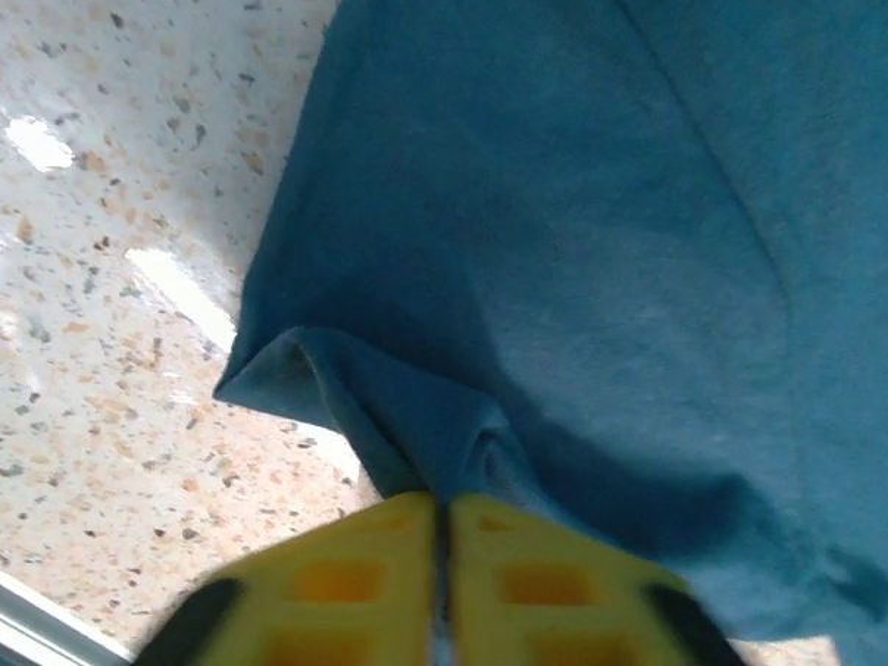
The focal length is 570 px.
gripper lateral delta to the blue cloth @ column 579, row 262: Right by 28mm
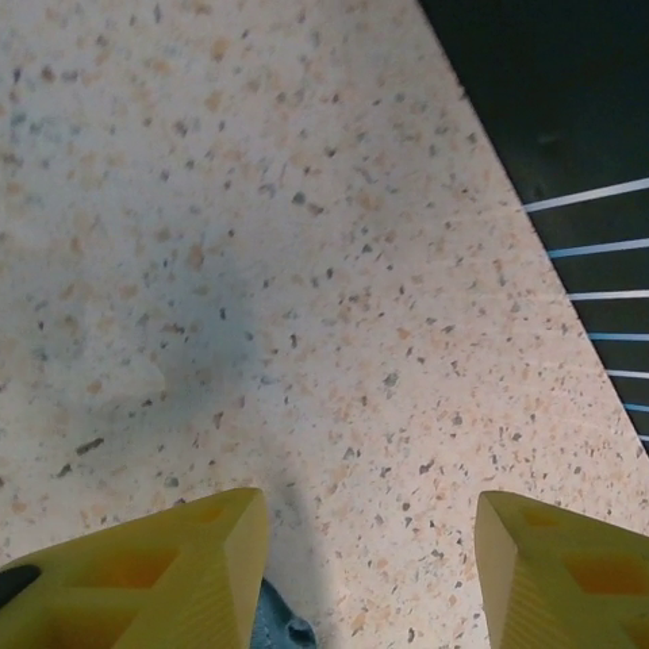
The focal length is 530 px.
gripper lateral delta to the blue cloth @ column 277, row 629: Left by 20mm
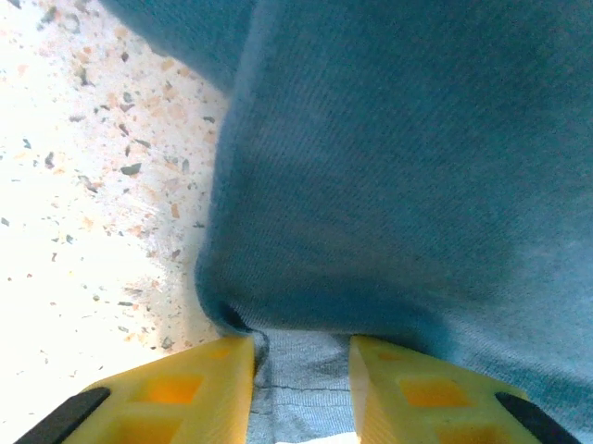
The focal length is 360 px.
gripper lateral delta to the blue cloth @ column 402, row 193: Right by 21mm
